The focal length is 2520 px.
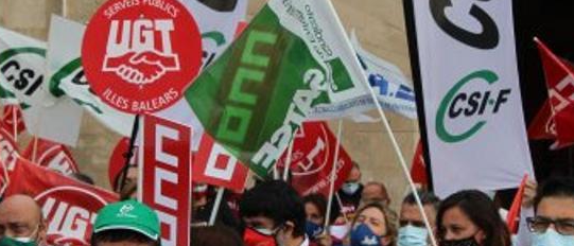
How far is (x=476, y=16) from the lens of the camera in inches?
475

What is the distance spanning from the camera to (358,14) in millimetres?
22025

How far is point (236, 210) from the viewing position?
16799mm

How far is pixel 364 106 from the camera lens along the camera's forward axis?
13.7m

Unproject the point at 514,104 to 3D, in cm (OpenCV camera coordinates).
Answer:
(107, -9, 1200)

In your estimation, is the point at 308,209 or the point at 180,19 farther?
the point at 308,209

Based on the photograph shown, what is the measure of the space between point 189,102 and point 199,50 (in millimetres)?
472

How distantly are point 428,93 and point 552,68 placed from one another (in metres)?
4.53

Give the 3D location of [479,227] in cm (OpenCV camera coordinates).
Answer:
(67, 37, 892)

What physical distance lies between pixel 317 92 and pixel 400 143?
984 centimetres

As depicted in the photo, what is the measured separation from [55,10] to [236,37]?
968 cm

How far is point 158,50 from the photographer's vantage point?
1204 centimetres

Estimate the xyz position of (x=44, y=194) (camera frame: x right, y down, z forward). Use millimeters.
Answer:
(-1223, 361, 12670)

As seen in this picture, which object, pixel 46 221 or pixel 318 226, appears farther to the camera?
pixel 318 226

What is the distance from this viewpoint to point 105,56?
474 inches

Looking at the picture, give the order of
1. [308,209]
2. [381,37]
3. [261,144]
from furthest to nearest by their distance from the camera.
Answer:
[381,37]
[308,209]
[261,144]

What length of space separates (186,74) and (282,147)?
58 cm

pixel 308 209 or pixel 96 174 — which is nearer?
pixel 308 209

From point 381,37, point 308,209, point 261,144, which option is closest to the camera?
point 261,144

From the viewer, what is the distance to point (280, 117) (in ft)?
38.4

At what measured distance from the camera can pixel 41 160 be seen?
17781mm

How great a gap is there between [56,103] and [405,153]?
16.6ft

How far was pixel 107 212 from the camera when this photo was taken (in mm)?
6929
